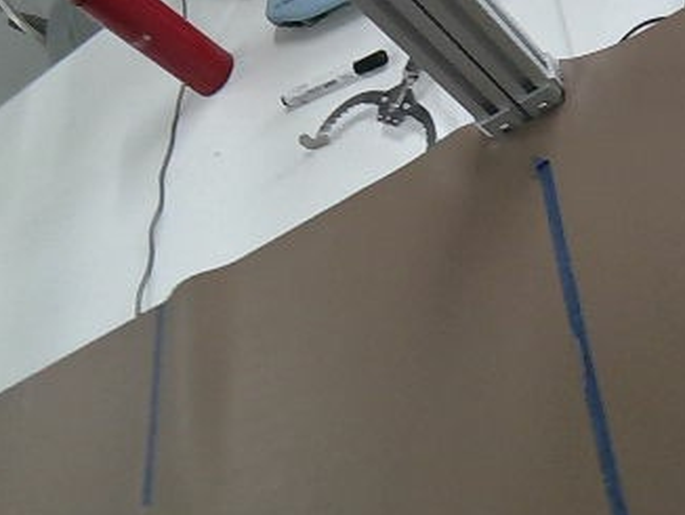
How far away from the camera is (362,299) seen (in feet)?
2.426

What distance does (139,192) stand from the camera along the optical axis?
1.246 metres

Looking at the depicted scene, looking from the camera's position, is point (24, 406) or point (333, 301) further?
point (24, 406)

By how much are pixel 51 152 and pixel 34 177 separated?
0.043 metres

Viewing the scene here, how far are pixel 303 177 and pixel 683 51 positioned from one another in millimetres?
485

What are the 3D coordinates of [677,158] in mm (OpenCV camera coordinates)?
(212, -63, 598)

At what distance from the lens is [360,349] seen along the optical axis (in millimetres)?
718

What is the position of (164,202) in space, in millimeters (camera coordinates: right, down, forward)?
(-210, -65, 1198)

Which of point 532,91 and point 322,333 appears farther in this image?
point 322,333

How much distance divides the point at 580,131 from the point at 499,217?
83mm

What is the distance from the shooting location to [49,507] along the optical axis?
0.892m

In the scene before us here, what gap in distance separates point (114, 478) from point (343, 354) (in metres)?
0.254

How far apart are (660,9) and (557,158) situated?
0.224 metres

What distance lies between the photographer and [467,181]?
0.716 metres

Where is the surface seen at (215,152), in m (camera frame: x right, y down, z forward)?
(-0.148, -0.124, 1.172)

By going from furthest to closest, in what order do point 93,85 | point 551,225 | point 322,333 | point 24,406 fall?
point 93,85 > point 24,406 > point 322,333 > point 551,225

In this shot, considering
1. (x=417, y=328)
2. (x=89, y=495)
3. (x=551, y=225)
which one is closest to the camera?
(x=551, y=225)

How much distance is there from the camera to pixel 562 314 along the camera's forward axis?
60.8 cm

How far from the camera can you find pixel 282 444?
73.0 centimetres

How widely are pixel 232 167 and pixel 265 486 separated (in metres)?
0.496

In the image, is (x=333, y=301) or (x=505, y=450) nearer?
(x=505, y=450)

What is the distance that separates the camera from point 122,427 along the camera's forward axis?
0.872 meters

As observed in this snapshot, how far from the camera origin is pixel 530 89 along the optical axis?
66.8 cm
